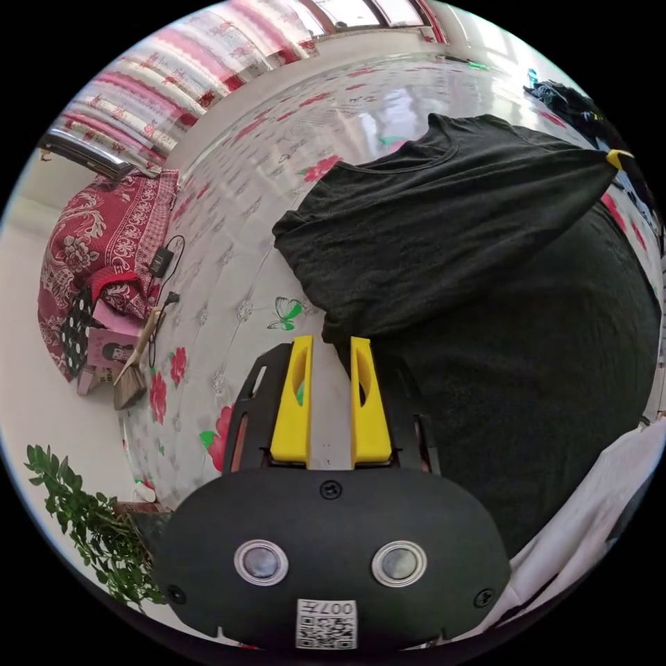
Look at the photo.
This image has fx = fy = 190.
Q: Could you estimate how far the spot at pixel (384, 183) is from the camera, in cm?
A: 21.4 cm.
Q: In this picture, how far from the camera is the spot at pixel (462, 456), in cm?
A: 13.6 cm.
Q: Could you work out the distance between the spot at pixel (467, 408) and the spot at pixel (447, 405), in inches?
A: 0.8 in.
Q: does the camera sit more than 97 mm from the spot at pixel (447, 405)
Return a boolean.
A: True
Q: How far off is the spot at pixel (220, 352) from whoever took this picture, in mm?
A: 273 mm.
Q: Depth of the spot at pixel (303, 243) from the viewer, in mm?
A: 242 mm.
